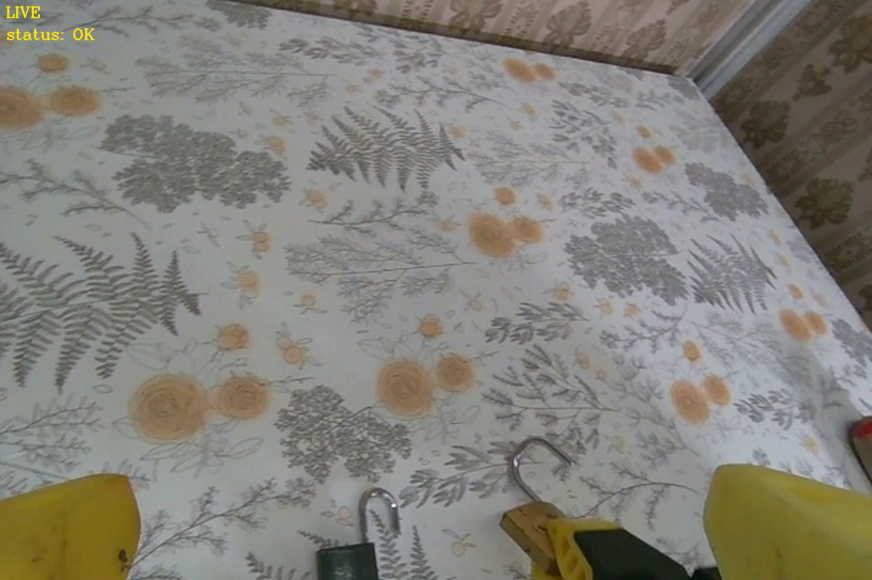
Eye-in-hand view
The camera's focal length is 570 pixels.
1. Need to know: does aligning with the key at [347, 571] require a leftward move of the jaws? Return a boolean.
True
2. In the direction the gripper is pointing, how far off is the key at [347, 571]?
13.5 cm.
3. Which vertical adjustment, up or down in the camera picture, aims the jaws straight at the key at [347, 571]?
Down.
